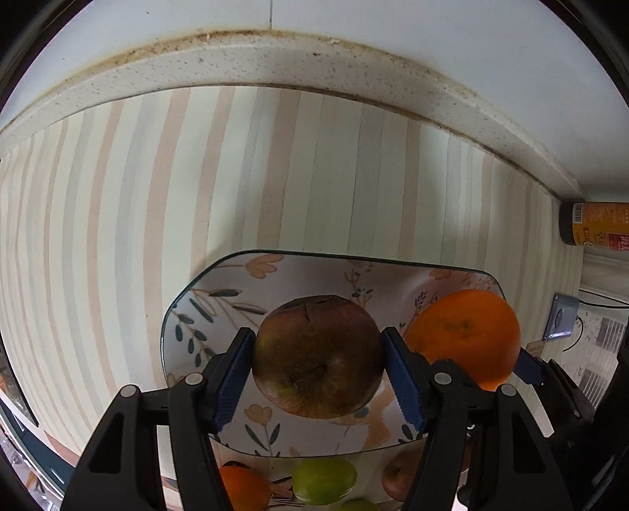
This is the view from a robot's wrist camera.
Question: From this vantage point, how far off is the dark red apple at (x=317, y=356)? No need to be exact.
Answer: 9 cm

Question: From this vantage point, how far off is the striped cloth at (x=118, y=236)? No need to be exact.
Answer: 13 cm

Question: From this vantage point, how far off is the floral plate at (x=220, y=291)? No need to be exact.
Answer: 13 cm

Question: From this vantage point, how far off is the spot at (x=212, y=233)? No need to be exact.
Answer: 14 cm

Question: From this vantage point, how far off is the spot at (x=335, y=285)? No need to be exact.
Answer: 14 cm

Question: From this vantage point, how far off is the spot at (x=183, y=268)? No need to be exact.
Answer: 14 cm

